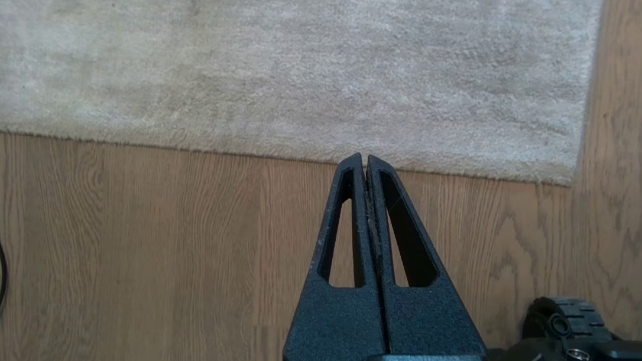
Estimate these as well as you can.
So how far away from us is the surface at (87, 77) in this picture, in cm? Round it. I'd estimate 60 centimeters.
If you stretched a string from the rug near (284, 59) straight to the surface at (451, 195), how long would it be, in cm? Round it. I'd say 33 centimeters.
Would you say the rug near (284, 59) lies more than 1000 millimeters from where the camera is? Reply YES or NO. NO.
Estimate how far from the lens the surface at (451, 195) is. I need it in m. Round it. I'd estimate 0.60 meters.
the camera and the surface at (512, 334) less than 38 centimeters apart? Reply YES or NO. NO.
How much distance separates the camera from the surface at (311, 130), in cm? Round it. That's 60 centimeters.
